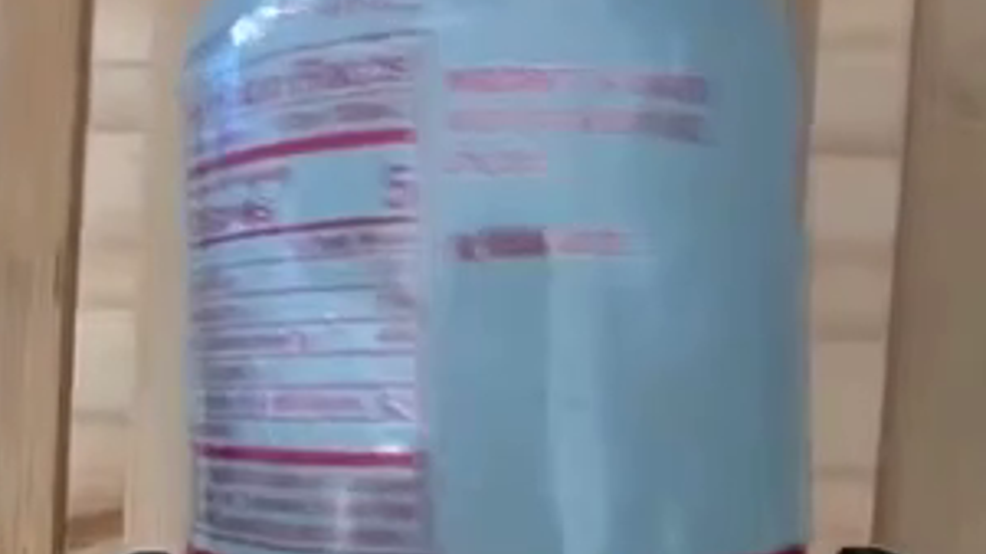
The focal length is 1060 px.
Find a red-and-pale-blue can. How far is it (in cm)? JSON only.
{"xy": [499, 352], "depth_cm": 7.7}
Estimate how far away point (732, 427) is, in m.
0.081
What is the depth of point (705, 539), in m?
0.079
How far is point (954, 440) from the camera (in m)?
0.133
